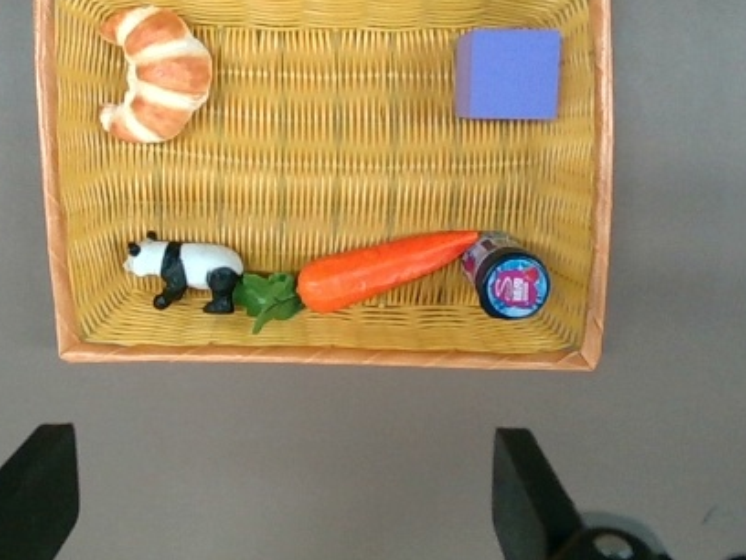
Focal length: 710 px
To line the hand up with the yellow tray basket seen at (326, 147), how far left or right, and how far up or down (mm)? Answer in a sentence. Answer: To aim the arm at the yellow tray basket, jog it 7 mm to the right and 70 mm up.
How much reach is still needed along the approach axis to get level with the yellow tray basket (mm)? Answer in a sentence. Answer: The along-axis distance from the fingertips to the yellow tray basket works out to 395 mm.
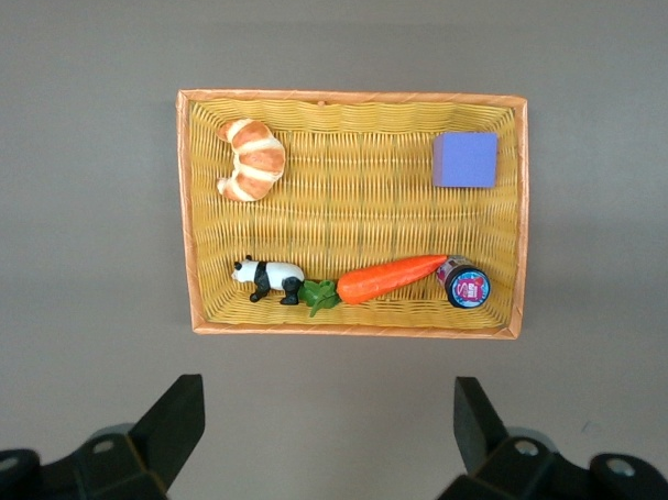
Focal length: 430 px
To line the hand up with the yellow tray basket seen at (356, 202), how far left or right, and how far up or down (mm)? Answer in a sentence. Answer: To aim the arm at the yellow tray basket, jog it 10 mm to the right and 77 mm up.
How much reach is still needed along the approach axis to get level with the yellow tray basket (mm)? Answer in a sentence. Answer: The along-axis distance from the fingertips to the yellow tray basket works out to 391 mm.
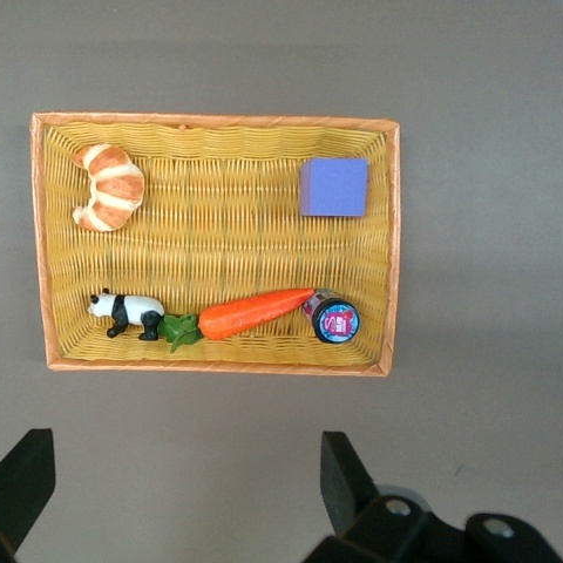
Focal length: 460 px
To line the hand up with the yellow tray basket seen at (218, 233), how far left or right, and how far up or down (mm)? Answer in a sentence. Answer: To aim the arm at the yellow tray basket, jog it 13 mm to the right and 91 mm up.
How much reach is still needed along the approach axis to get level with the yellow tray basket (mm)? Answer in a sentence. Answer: The along-axis distance from the fingertips to the yellow tray basket works out to 399 mm.
